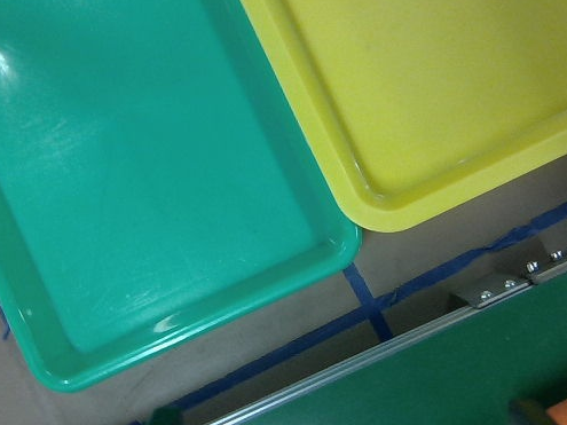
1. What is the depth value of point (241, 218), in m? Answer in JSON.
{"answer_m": 0.380}
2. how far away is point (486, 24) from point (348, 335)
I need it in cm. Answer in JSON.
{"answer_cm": 23.3}
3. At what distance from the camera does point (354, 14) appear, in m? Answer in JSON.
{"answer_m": 0.370}
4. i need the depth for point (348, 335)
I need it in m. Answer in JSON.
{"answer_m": 0.373}
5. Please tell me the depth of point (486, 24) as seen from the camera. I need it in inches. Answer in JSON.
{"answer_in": 14.1}
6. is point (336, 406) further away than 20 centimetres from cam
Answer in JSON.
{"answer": true}
